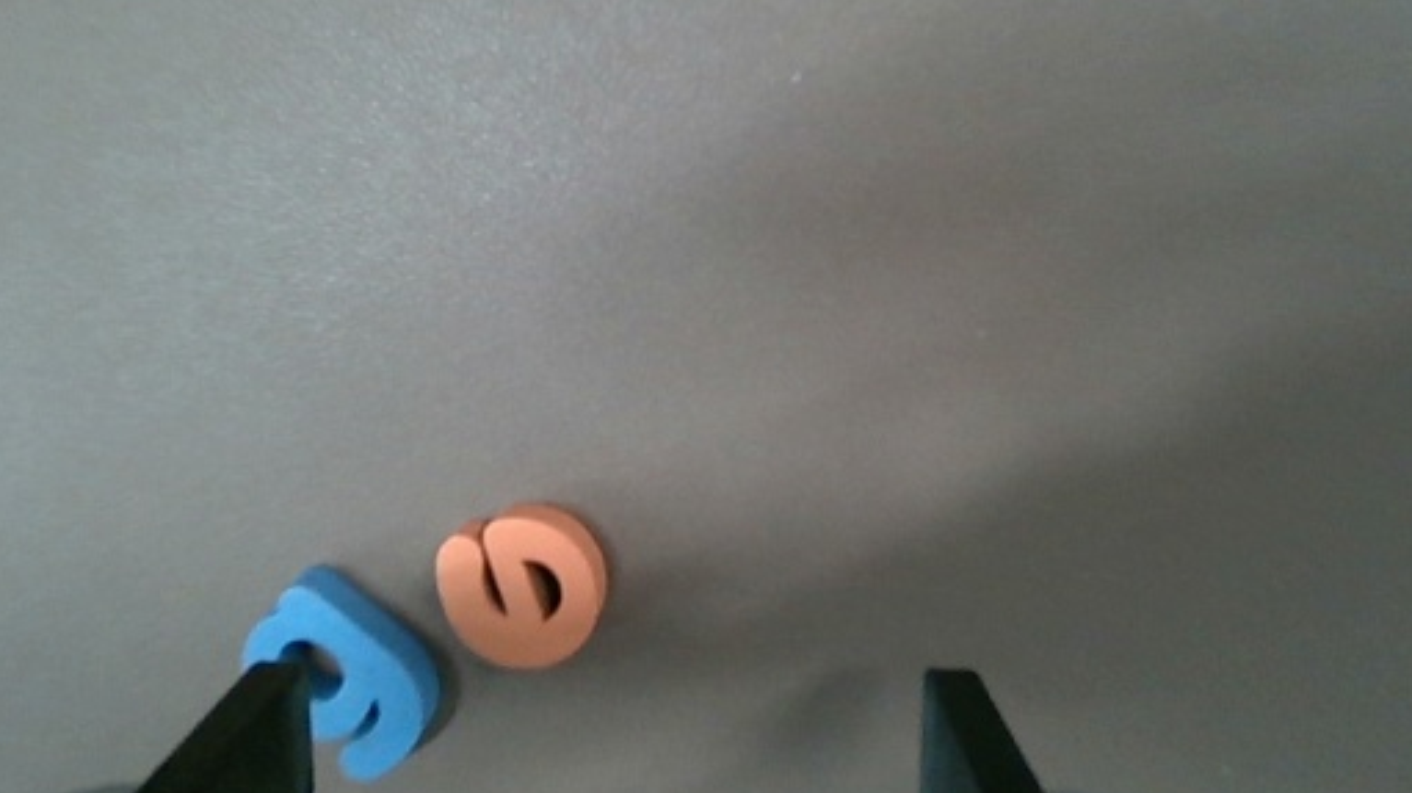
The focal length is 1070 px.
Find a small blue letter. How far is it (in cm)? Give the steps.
Position in the image: (355, 675)
Endpoints: (278, 600), (419, 741)
Size in pixels = √((419 - 278)² + (741 - 600)²) = 199 px
Real size ≈ 3.3 cm
Distance = focal length × real size / size in pixels = 1070 × 3.3 / 199 = 17.7 cm
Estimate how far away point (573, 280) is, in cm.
16.9
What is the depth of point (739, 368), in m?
0.168
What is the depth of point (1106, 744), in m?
0.170
